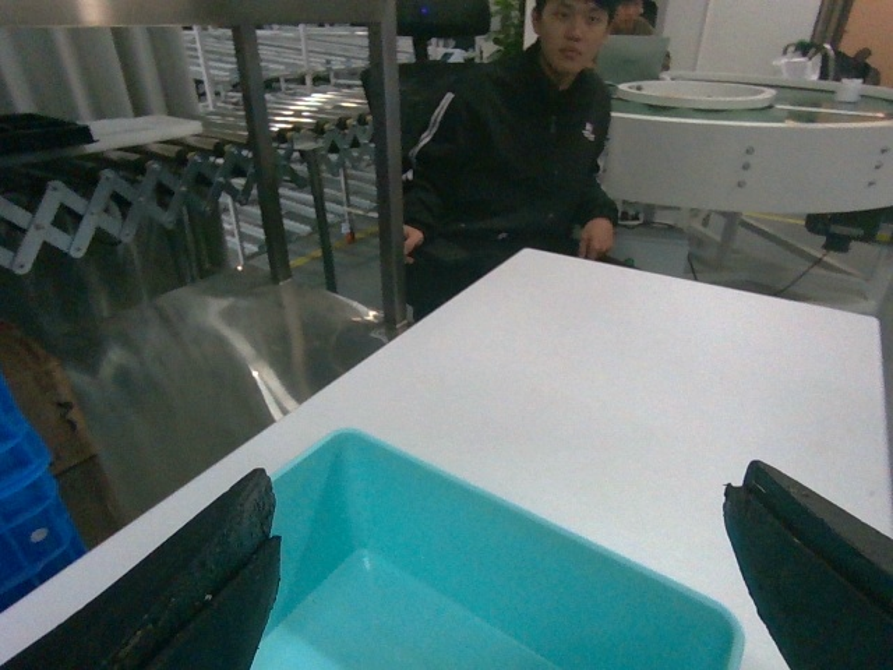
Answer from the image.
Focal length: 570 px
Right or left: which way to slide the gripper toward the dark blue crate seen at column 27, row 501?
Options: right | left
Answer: left
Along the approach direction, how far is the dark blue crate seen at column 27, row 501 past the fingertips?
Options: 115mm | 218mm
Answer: 218mm
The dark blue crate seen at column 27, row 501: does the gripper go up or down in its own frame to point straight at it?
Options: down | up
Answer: down
